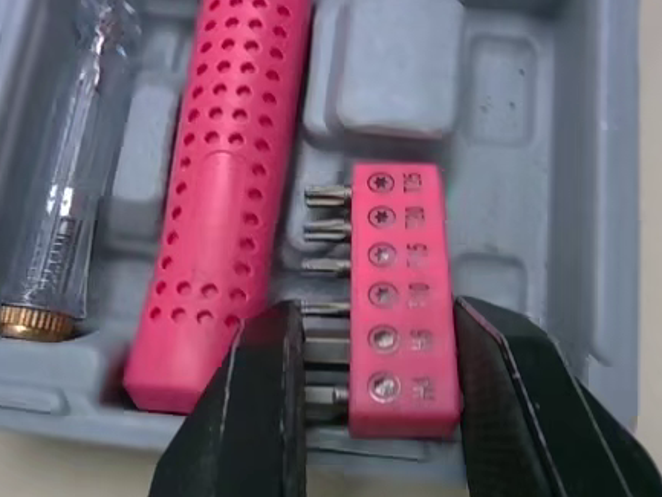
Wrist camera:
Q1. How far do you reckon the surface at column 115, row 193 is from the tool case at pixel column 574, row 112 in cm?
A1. 9

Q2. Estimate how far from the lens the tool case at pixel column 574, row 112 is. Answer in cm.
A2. 11

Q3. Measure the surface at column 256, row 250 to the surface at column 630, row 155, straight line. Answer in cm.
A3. 7

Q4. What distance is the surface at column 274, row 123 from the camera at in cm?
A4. 11

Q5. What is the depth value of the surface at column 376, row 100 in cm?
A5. 11

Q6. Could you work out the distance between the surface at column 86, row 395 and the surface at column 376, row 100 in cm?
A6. 7

